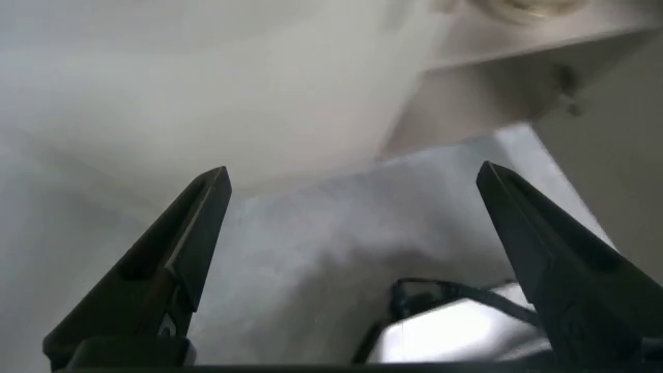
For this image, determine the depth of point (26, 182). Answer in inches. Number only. 11.8
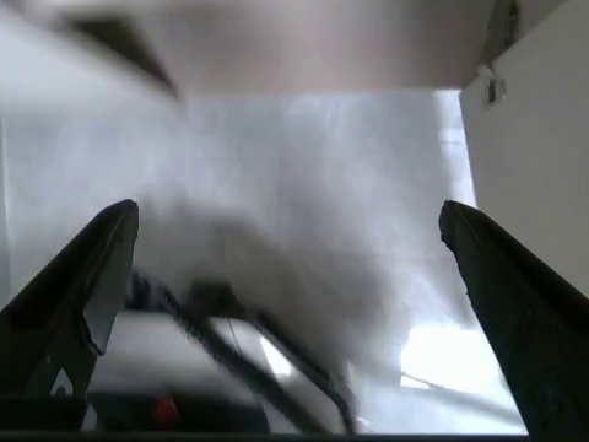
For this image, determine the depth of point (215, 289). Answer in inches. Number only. 27.7
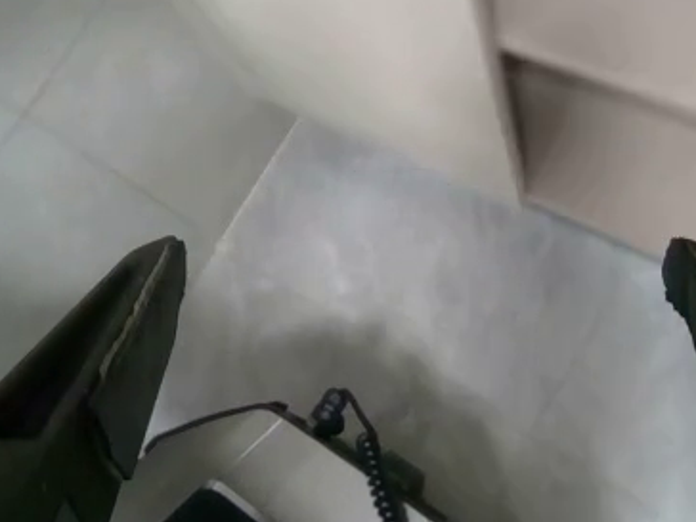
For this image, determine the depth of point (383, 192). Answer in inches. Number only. 36.2
